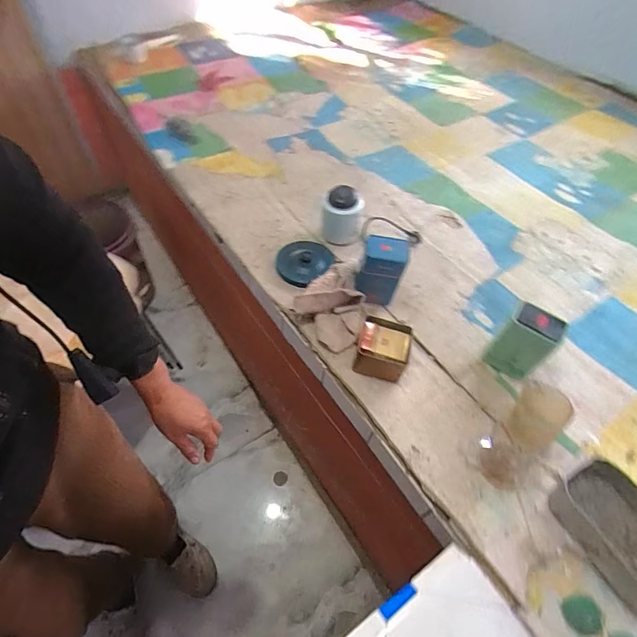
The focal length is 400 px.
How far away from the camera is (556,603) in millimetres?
558

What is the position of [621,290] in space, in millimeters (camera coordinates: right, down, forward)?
(712, -66, 939)

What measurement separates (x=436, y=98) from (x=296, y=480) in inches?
56.52

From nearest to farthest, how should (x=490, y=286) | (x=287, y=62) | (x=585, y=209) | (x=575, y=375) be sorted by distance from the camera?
1. (x=575, y=375)
2. (x=490, y=286)
3. (x=585, y=209)
4. (x=287, y=62)

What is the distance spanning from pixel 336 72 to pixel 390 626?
59.90 inches

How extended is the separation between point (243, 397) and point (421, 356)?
0.777 meters

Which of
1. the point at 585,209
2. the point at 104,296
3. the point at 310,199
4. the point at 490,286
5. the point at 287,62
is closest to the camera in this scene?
the point at 104,296

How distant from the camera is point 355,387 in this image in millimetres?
740

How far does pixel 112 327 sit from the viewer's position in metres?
0.457

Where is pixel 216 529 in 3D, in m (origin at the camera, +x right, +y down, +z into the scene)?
(-0.300, 0.624, 1.176)

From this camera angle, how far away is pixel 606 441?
27.71 inches

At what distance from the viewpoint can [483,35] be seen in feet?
6.686

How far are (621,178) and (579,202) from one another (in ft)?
0.637

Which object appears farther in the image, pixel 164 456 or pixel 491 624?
pixel 164 456

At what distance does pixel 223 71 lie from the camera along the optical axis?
1349mm

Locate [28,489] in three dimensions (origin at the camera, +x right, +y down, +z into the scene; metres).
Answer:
(-0.294, 0.174, 0.404)

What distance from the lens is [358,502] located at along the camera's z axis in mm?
1184

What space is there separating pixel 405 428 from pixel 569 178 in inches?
41.42

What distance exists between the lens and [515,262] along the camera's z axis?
97.6 centimetres

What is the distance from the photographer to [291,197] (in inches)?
41.08

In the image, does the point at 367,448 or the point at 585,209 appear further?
the point at 585,209

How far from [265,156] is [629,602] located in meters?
1.246

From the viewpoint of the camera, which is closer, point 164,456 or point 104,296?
point 104,296
